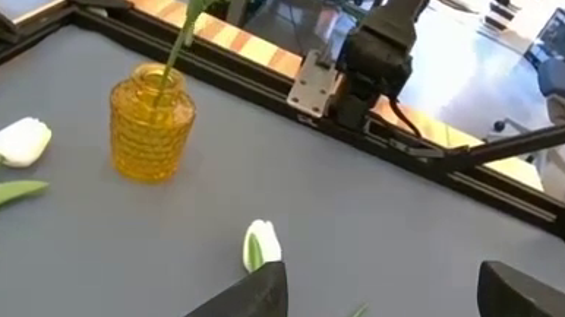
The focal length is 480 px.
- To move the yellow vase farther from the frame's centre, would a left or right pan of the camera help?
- right
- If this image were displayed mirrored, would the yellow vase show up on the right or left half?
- right
